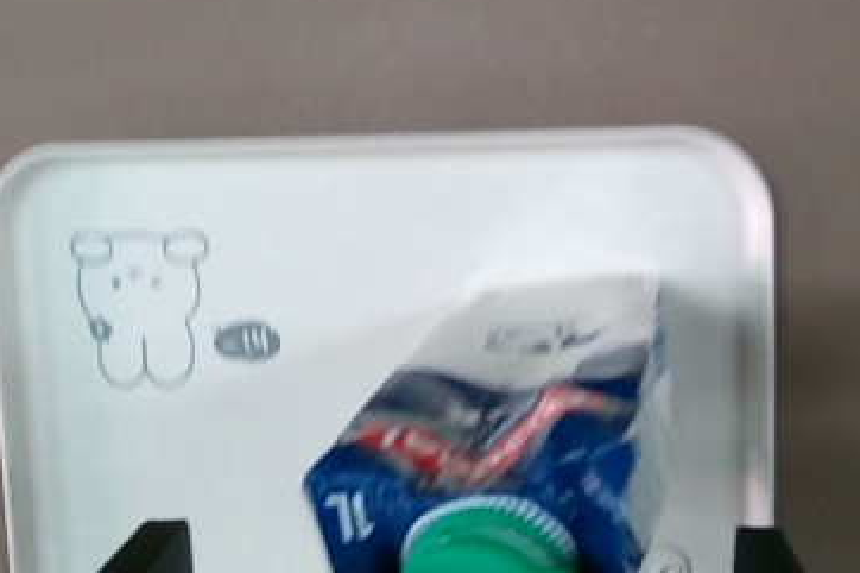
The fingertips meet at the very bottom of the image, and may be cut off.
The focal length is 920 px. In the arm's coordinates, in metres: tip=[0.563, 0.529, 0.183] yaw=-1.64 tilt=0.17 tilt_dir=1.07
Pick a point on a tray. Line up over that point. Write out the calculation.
Tray: pixel (222, 450)
Spot straight below the gripper: (472, 550)
Error right in the picture ≈ -0.144 m
Error up in the picture ≈ -0.043 m (as if seen from straight overhead; perspective puts the point's pixel above the landing spot)
Picture right, in the arm's axes = (cos(yaw), sin(yaw)) = (cos(-1.64), sin(-1.64)) = (-0.069, -0.998)
Picture up, in the arm's axes = (-sin(yaw), cos(yaw)) = (0.998, -0.069)
Move = error right · picture right + error up · picture up = -0.144 · (-0.069, -0.998) + (-0.043) · (0.998, -0.069) = (-0.033, 0.147) m
Goal = tip + move = (0.563, 0.529) + (-0.033, 0.147) = (0.530, 0.676) m
Length of the move = √((-0.033)² + 0.147²) = 0.151 m
Lined up before moving (within 0.02 m)? 0.151 ≥ 0.02, so no
